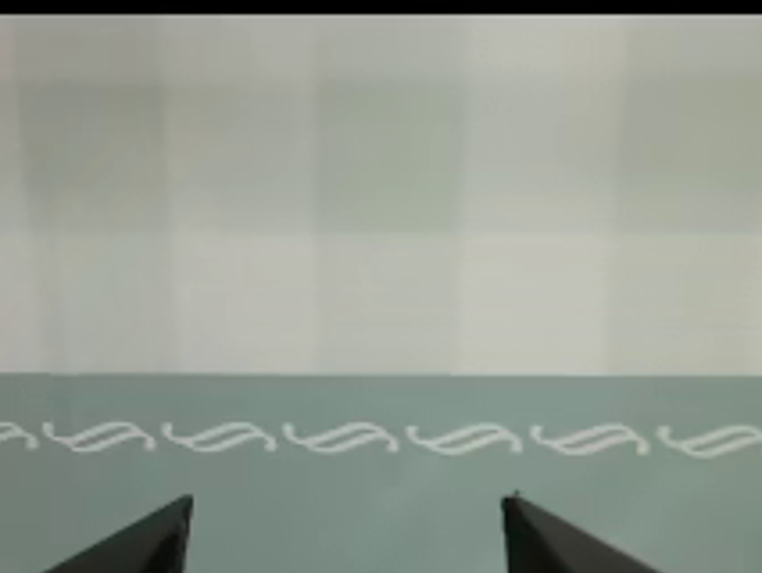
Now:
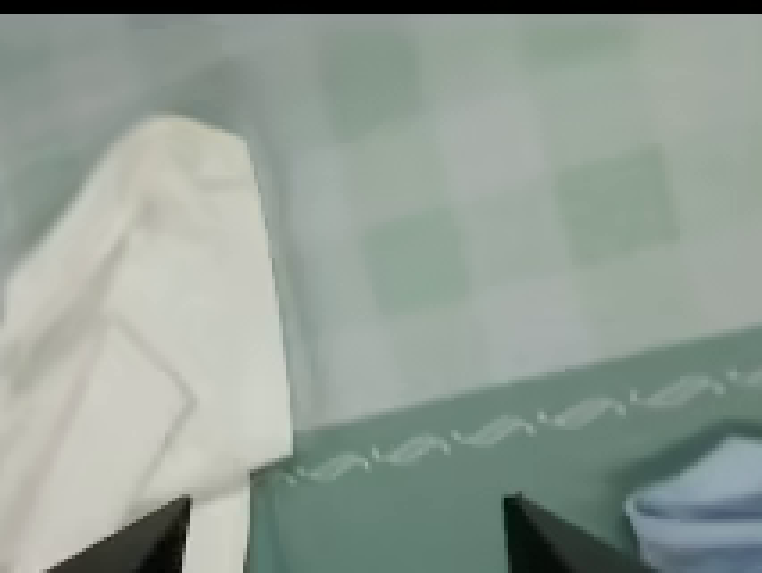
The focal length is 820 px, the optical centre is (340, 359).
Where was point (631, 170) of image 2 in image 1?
out of view
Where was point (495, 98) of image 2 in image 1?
out of view
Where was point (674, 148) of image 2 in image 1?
out of view
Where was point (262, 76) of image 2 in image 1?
out of view
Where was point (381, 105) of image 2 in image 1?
out of view
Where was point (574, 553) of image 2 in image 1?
on the gripper
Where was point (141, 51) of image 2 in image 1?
out of view
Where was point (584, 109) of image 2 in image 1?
out of view
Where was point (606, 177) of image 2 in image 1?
out of view
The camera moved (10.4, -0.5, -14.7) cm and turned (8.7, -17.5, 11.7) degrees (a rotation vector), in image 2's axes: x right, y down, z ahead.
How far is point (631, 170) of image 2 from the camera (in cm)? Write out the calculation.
Same point in image 1: out of view, so can't triangulate
Depth by eye ≈ 33.4 cm
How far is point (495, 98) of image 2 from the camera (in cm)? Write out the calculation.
Same point in image 1: out of view, so can't triangulate
Depth by eye ≈ 34.5 cm
